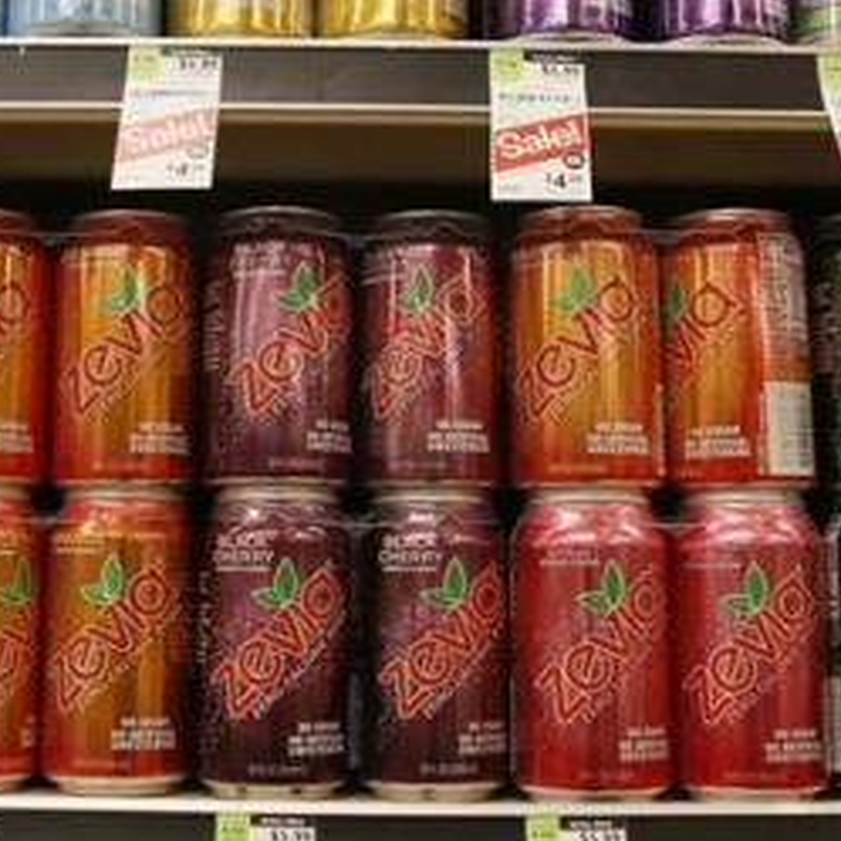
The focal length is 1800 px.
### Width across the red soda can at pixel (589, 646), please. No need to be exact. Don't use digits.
Six centimetres

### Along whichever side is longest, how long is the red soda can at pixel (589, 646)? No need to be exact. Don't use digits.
Twelve centimetres

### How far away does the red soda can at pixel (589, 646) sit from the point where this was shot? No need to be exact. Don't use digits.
Seventy-two centimetres

